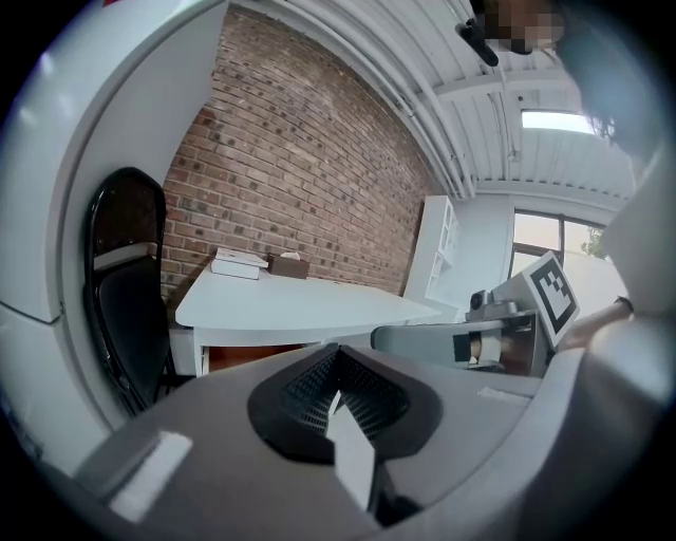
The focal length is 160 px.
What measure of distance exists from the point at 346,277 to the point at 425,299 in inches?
38.62

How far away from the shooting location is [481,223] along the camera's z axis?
2157 millimetres

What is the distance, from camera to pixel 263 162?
2.343 feet

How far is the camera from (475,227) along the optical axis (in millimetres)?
2208

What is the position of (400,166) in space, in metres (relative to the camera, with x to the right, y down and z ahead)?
(0.659, -1.068, 1.440)

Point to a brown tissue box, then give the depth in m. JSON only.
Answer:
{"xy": [287, 266], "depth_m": 0.788}

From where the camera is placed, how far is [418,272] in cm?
169.6

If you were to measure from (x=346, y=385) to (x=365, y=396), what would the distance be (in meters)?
0.021

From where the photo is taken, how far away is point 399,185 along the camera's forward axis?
147.3 centimetres

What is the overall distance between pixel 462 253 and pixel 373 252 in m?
2.003

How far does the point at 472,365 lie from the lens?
91mm

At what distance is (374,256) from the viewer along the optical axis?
1.411 m

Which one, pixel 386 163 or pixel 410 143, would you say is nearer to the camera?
pixel 386 163

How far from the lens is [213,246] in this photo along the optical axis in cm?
66.0

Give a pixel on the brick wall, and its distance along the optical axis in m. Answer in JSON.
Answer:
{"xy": [307, 159], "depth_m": 0.860}

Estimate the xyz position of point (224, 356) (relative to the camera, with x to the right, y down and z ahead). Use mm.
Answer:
(-369, 288, 418)

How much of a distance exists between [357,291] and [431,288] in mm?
1188

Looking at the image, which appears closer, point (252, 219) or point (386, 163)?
point (252, 219)

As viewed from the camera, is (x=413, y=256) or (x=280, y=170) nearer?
(x=280, y=170)
